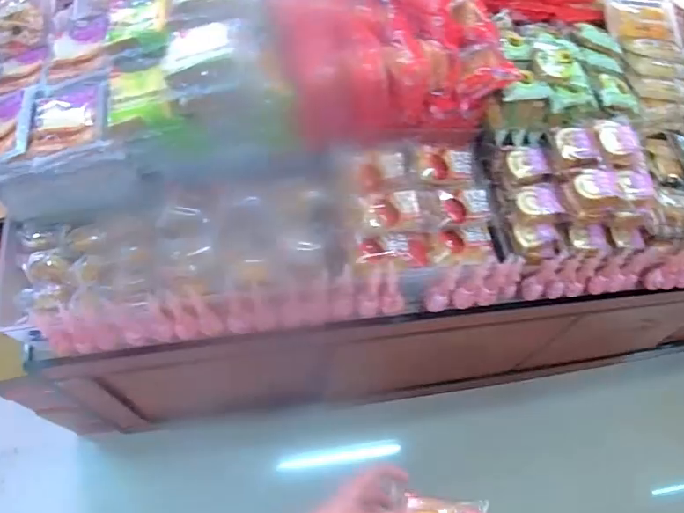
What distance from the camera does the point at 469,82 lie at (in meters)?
0.869

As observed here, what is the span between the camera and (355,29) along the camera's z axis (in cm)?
82.6

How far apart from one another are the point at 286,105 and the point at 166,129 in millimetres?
186

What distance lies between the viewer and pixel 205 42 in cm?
71.7

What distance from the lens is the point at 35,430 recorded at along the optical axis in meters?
1.463

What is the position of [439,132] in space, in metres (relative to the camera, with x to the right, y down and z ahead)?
(0.176, -0.228, 0.956)

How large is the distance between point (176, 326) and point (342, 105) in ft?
1.478

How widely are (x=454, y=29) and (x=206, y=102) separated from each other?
16.74 inches

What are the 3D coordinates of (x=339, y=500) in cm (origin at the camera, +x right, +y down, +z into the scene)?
(0.0, 20.1, 41.6)

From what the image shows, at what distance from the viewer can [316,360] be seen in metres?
1.197

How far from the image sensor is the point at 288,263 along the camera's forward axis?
87.6 cm

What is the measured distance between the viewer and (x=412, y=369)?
1.407 meters

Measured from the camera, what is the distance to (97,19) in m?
0.822

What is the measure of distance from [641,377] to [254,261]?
1.574 meters

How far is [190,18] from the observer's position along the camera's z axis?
75.0 centimetres

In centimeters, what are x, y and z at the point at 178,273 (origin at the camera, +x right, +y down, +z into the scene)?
(-26.8, 2.3, 86.4)
